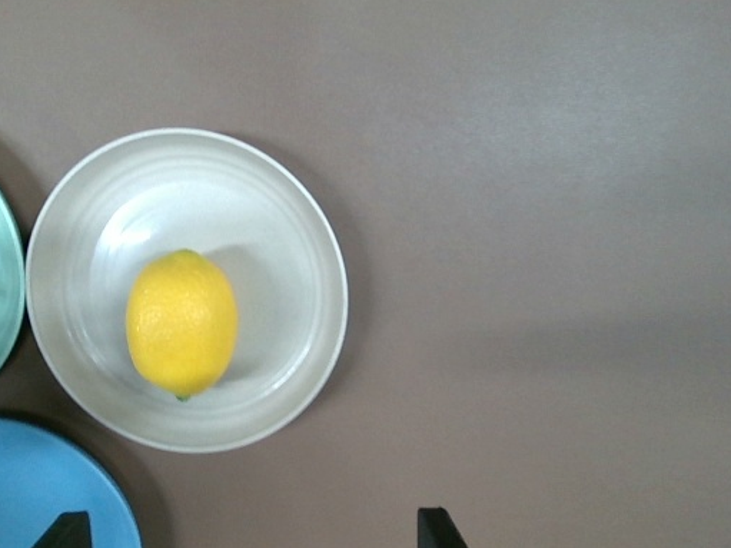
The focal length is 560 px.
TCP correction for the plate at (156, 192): 69 millimetres left, 114 millimetres up
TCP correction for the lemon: 46 millimetres left, 48 millimetres up
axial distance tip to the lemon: 135 millimetres
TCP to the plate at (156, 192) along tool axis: 185 millimetres
